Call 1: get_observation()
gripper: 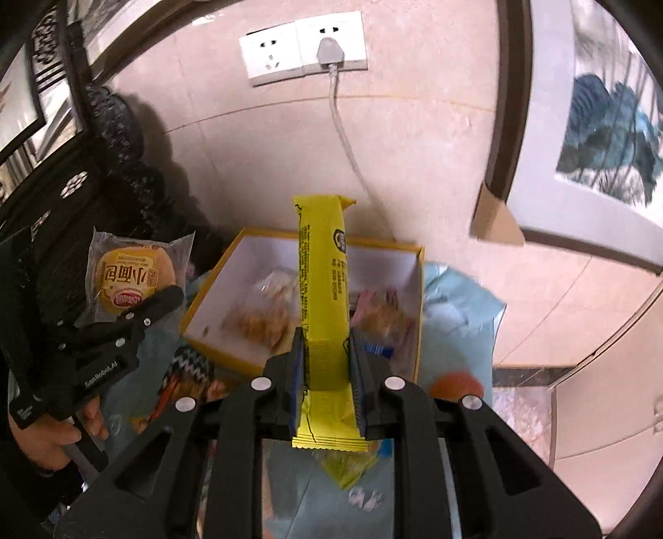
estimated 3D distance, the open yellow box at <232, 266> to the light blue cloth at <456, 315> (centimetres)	40.3
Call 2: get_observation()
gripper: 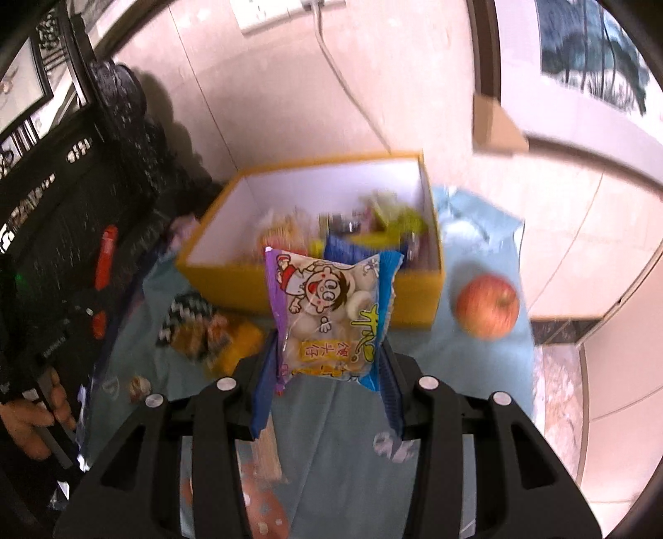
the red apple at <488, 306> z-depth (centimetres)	22.5
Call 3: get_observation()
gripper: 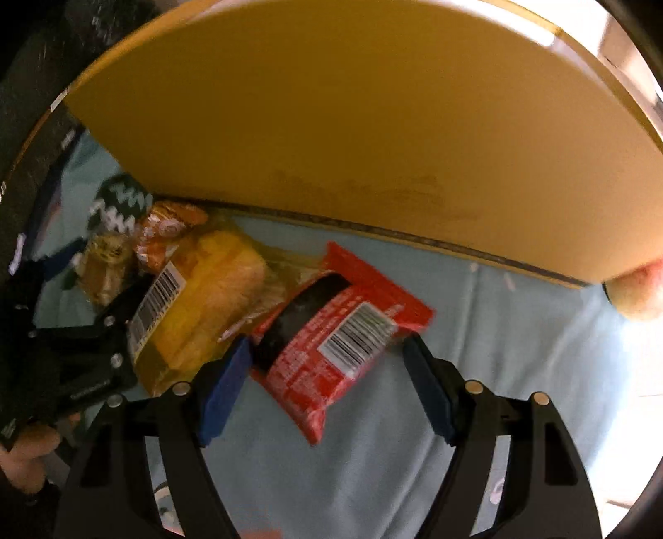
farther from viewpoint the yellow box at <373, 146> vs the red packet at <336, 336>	red packet
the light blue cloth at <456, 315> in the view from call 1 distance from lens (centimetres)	39.8
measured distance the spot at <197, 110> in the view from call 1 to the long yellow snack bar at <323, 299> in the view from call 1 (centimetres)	42.6
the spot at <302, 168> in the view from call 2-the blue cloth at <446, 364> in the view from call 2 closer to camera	blue cloth at <446, 364> in the view from call 2
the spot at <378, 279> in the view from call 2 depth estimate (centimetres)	10.4
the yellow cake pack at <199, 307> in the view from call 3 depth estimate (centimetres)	9.6
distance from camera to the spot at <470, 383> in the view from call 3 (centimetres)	7.2
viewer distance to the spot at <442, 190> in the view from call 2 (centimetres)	41.3
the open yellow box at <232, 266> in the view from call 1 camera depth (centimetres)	43.2
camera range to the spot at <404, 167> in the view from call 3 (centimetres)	7.4
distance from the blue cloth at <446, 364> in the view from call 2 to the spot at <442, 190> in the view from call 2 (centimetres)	30.5
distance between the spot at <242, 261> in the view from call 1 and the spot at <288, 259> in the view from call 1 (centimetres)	8.8
